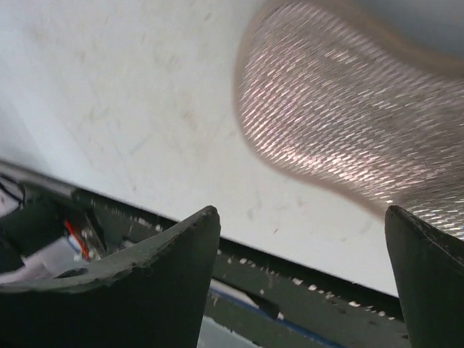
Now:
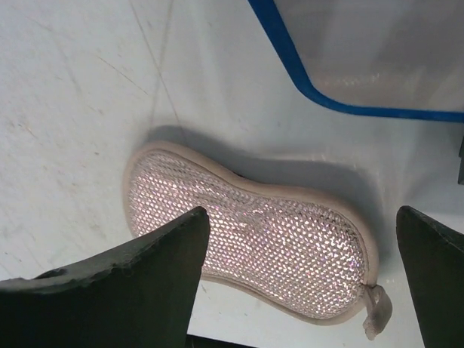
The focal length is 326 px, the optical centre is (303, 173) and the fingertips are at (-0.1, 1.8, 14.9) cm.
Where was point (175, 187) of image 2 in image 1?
[309, 54]
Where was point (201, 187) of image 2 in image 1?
[347, 56]
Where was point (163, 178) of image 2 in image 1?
[295, 42]
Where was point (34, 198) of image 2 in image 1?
[125, 75]
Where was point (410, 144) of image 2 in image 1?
out of view
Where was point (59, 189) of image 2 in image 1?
[155, 67]
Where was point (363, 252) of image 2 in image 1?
out of view
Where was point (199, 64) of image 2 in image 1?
out of view
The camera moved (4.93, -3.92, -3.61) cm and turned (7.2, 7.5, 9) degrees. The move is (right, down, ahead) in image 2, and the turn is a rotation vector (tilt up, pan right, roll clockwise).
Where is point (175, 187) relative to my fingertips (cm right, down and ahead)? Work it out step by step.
In image 1: (309, 54)
Lens distortion: small
Without the rotation = (309, 54) rotated by (-7.2, -7.5, -9) degrees = (252, 101)
Disparity in y = 101 - 187 = -86 px
Pixels from centre = 101 - 173 = -72 px
Depth = (focal length * move down - pixels from centre * move ahead) / disparity = (326 * (-3.92) - (-72) * (-3.61)) / (-86) = (-1277.92 - 259.92) / (-86) = -1537.84 / (-86) = 17.9 cm
Right of the camera = (x - centre x) * depth / focal length = (175 - 303) * 17.9 / 326 = -7.0 cm
Down from the camera = (y - centre y) * depth / focal length = (187 - 173) * 17.9 / 326 = 0.8 cm
Offset = (right, down, depth) - fingertips = (-7.0, 0.8, 17.9) - (-0.1, 1.8, 14.9) = (-6.9, -1.0, 3.0) cm
Between the fingers? no
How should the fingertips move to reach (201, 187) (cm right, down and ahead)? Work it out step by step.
In image 1: (347, 56)
Lens distortion: small
Without the rotation = (347, 56) rotated by (-7.2, -7.5, -9) degrees = (288, 99)
Disparity in y = 99 - 187 = -88 px
Pixels from centre = 99 - 173 = -74 px
Depth = (focal length * move down - pixels from centre * move ahead) / disparity = (326 * (-3.92) - (-74) * (-3.61)) / (-88) = (-1277.92 - 267.14) / (-88) = -1545.06 / (-88) = 17.6 cm
Right of the camera = (x - centre x) * depth / focal length = (201 - 303) * 17.6 / 326 = -5.5 cm
Down from the camera = (y - centre y) * depth / focal length = (187 - 173) * 17.6 / 326 = 0.8 cm
Offset = (right, down, depth) - fingertips = (-5.5, 0.8, 17.6) - (-0.1, 1.8, 14.9) = (-5.4, -1.0, 2.7) cm
Between the fingers? no
